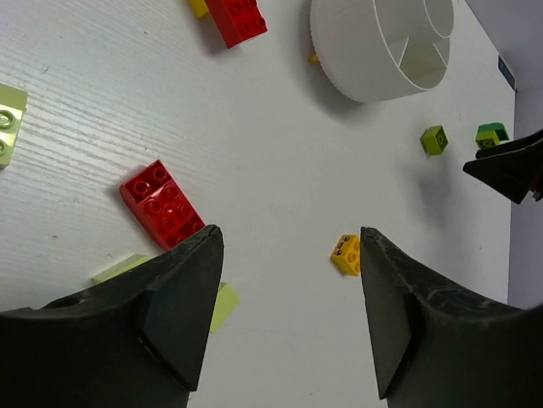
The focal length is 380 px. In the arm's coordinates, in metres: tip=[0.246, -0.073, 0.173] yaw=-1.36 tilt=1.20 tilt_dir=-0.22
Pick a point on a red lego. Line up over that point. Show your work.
Red lego: at (157, 201)
Where the gripper would land: (126, 237)
Error right in the image ≈ 0.010 m
Error up in the image ≈ 0.024 m
Image right, in the arm's axes = (cos(yaw), sin(yaw)) = (cos(-1.36), sin(-1.36)) = (0.209, -0.978)
Image up, in the arm's axes = (-sin(yaw), cos(yaw)) = (0.978, 0.209)
Move = error right * image right + error up * image up = 0.010 * (0.209, -0.978) + 0.024 * (0.978, 0.209) = (0.026, -0.005) m
New position = tip + move = (0.246, -0.073) + (0.026, -0.005) = (0.272, -0.078) m
Distance to move = sqrt(0.026^2 + (-0.005)^2) = 0.026 m
Lined up to begin with (within 0.02 m)? 0.026 >= 0.02, so no
